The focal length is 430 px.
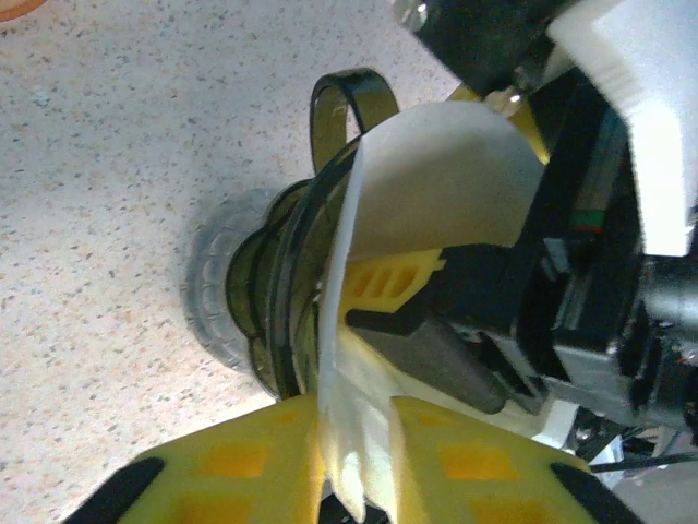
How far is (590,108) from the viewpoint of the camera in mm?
100

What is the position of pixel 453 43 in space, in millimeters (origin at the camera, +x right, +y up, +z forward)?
(16, 34, 66)

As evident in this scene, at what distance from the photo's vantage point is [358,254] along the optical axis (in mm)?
135

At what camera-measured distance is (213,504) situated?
0.058 meters

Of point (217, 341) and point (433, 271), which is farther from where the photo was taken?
point (217, 341)

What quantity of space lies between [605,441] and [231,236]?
398 millimetres

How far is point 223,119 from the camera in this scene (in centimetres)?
25.4

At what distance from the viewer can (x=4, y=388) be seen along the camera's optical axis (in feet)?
0.671

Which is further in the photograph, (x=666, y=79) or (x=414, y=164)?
(x=414, y=164)

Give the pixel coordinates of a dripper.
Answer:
[286,284]

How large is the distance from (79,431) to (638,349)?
250mm

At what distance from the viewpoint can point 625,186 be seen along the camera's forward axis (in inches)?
3.40

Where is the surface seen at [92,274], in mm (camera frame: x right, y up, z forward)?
(-135, -7, 222)

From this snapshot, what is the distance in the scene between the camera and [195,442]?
68 millimetres

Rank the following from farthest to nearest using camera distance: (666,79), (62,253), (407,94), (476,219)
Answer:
(407,94), (62,253), (476,219), (666,79)

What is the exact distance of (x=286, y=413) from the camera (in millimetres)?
79

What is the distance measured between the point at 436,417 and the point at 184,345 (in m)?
0.200

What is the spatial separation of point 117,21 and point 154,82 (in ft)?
0.115
